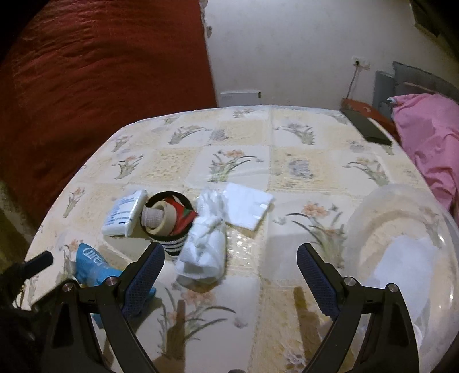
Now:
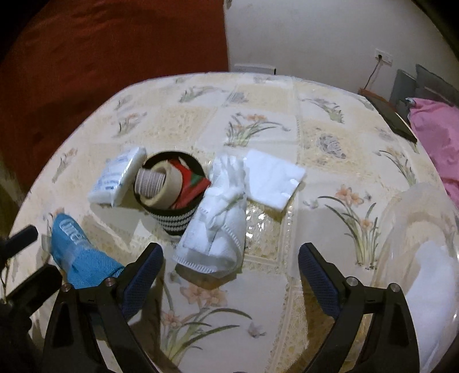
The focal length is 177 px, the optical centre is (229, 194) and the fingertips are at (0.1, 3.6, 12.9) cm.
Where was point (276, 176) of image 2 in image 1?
[248, 203]
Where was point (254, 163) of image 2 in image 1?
[231, 194]
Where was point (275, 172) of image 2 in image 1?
[247, 200]
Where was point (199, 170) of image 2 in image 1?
[189, 205]
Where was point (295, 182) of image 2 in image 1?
[264, 206]
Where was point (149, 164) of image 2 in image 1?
[150, 203]
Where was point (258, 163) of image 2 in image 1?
[234, 194]
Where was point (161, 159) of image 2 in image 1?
[159, 198]
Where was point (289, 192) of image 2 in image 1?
[259, 215]
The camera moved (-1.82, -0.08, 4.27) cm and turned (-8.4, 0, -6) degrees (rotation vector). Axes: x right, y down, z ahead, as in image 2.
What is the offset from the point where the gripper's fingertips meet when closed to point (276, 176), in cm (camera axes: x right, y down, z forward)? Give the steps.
Match in image 1: (248, 203)
Lens distortion: small
Corrected for the turn = (248, 203) rotated by (8.4, 0, 6) degrees = (248, 179)
Shift in x = 248 − 276 = -28 px
Pixels from centre = 248 − 229 = 19 px
Depth = (focal length × move right − pixels from centre × move ahead) / shift = (177 × (-1.82) − 19 × 4.27) / (-28) = (-322.14 − 81.13) / (-28) = -403.27 / (-28) = 14.4 cm
Right of the camera = (x − centre x) × depth / focal length = (276 − 229) × 14.4 / 177 = 3.8 cm
Down from the camera = (y − centre y) × depth / focal length = (176 − 194) × 14.4 / 177 = -1.5 cm
Offset = (right, down, depth) − fingertips = (3.8, -1.5, 14.4) − (0.1, 3.6, 12.9) = (3.7, -5.1, 1.5) cm
If I closed now, would that point be between the fingertips? no
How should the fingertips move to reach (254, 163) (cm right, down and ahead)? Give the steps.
Match in image 1: (231, 194)
Lens distortion: small
Corrected for the turn = (231, 194) rotated by (8.4, 0, 6) degrees = (232, 168)
Shift in x = 232 − 254 = -22 px
Pixels from centre = 232 − 229 = 3 px
Depth = (focal length × move right − pixels from centre × move ahead) / shift = (177 × (-1.82) − 3 × 4.27) / (-22) = (-322.14 − 12.81) / (-22) = -334.95 / (-22) = 15.2 cm
Right of the camera = (x − centre x) × depth / focal length = (254 − 229) × 15.2 / 177 = 2.1 cm
Down from the camera = (y − centre y) × depth / focal length = (163 − 194) × 15.2 / 177 = -2.7 cm
Offset = (right, down, depth) − fingertips = (2.1, -2.7, 15.2) − (0.1, 3.6, 12.9) = (2.0, -6.3, 2.3) cm
If I closed now, would that point be between the fingertips? no
